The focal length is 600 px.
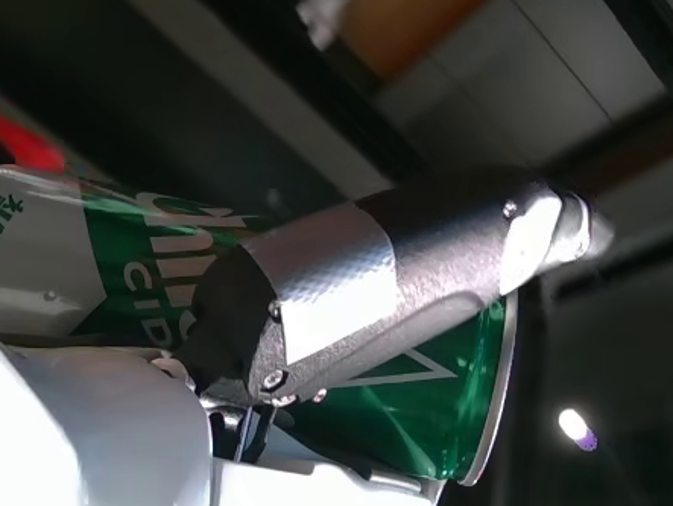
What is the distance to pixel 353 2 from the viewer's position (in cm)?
301.8

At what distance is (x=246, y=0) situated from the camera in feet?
1.84

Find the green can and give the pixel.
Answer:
[456, 377]

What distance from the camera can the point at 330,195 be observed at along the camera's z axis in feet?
9.89

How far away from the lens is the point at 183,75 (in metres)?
2.56

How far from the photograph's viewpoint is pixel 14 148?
175.4 cm

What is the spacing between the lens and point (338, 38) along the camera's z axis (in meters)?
3.23
